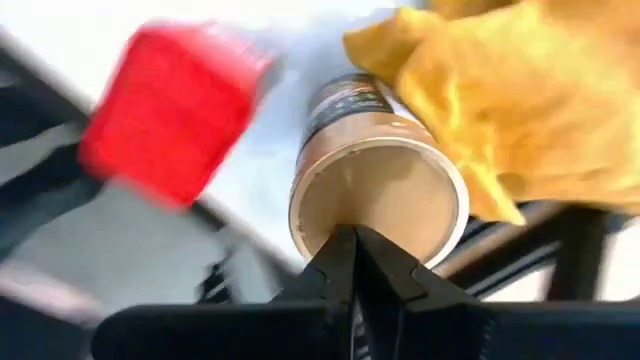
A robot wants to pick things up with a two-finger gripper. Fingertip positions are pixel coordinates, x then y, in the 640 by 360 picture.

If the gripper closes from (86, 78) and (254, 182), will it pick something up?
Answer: Yes

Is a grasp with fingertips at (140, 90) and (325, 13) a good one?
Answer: No

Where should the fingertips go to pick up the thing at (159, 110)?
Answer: [[118, 56], [259, 153]]

